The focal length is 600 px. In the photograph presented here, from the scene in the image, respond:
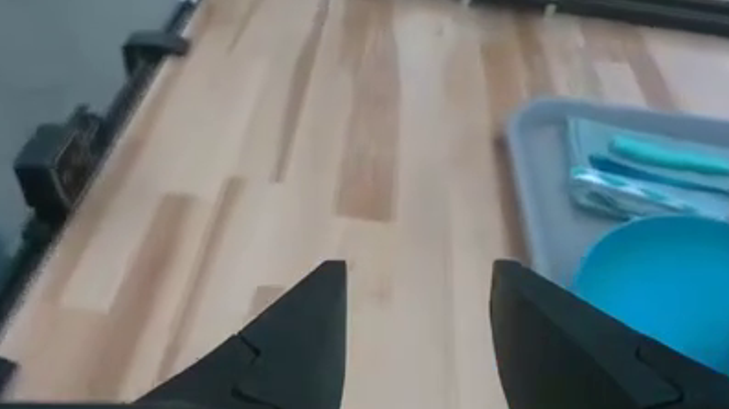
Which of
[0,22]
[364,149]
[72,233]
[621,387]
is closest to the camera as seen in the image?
[621,387]

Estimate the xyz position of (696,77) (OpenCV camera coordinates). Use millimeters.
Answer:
(379, -144, 673)

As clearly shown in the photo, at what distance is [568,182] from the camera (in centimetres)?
51.7

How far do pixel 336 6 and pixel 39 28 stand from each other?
1.832 m

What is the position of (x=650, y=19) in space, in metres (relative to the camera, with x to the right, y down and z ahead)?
(0.366, -0.237, 0.751)

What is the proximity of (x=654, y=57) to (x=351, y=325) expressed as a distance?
525mm

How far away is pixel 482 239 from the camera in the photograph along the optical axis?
461mm

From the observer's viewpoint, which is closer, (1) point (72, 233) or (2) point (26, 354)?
(2) point (26, 354)

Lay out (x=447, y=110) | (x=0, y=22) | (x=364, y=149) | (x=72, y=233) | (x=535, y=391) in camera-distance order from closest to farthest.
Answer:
(x=535, y=391), (x=72, y=233), (x=364, y=149), (x=447, y=110), (x=0, y=22)

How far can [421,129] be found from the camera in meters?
0.547

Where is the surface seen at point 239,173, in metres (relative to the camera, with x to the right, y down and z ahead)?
(-0.100, -0.025, 0.478)

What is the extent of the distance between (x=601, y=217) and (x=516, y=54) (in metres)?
0.247

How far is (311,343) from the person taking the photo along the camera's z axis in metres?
0.073

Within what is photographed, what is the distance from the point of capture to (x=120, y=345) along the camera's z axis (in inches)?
14.31

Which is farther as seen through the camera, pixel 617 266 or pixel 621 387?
pixel 617 266

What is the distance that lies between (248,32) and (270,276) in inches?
12.68

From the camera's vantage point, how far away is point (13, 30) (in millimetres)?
2055

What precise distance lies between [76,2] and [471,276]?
7.522 ft

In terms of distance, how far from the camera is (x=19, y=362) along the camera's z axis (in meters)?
0.348

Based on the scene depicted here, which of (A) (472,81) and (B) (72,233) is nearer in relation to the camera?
(B) (72,233)

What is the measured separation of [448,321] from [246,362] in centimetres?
35.0

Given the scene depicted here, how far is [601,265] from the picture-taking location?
1.392 feet

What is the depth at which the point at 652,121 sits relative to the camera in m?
0.580
